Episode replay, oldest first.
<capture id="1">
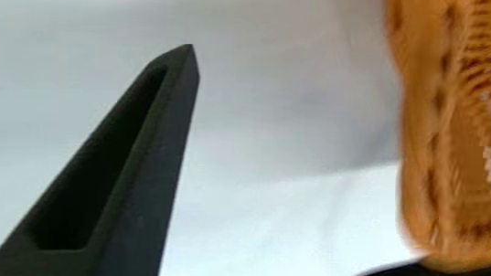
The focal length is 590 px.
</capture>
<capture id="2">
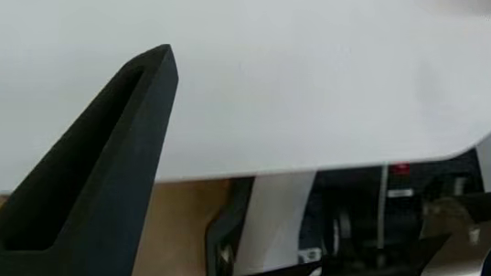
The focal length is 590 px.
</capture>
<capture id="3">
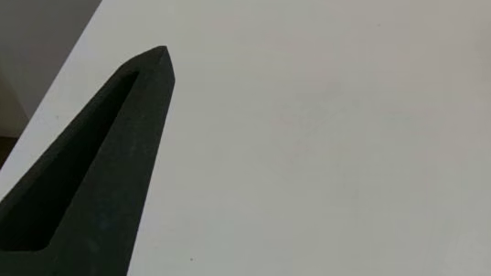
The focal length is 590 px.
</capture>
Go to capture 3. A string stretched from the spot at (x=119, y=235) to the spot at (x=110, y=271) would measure 0.6 centimetres.
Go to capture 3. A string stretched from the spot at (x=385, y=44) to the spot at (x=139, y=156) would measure 35.1 centimetres.
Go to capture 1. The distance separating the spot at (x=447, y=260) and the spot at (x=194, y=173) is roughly 11.6 centimetres.
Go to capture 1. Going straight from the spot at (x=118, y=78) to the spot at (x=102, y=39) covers 1.6 centimetres.
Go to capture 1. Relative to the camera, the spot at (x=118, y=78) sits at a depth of 23.4 centimetres.
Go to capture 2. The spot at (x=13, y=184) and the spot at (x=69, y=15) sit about 9.7 centimetres from each other.
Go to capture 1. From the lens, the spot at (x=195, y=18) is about 22.7 centimetres away.
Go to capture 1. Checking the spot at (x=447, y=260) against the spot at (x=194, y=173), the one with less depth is the spot at (x=447, y=260).
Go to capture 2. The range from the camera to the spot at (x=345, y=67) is 35.4 centimetres.
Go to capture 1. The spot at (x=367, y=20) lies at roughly 24.2 centimetres from the camera.
